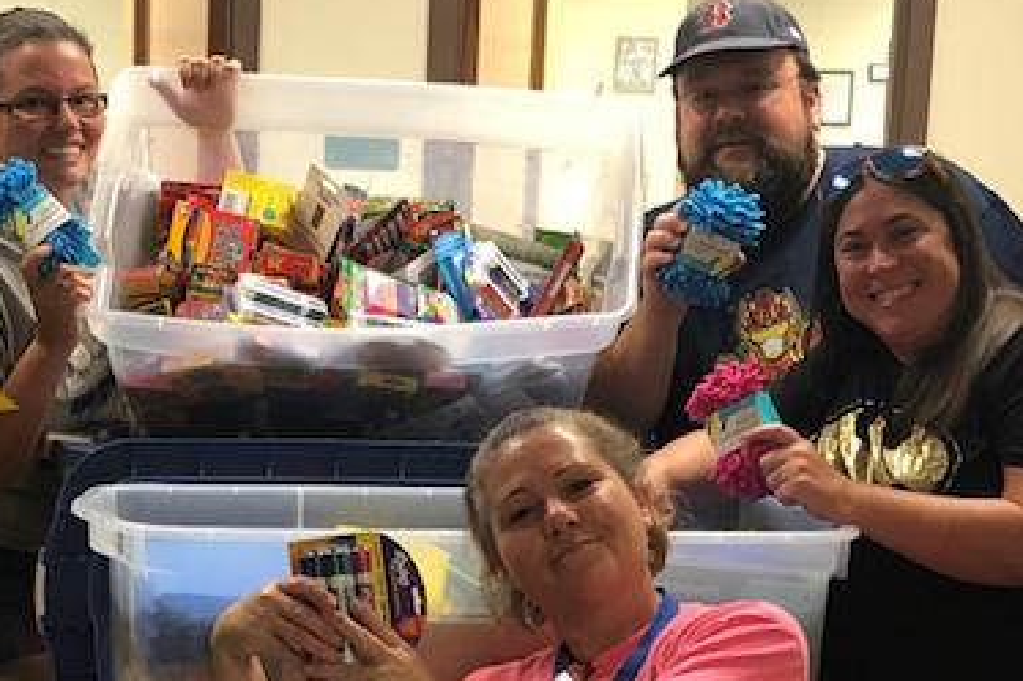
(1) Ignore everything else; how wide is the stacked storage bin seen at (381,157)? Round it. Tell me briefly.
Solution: The stacked storage bin seen at (381,157): about 0.4 metres.
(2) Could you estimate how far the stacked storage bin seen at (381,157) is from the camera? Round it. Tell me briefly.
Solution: Maybe 3.0 metres.
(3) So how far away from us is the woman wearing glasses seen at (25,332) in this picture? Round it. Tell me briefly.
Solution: Estimated at 3.0 metres.
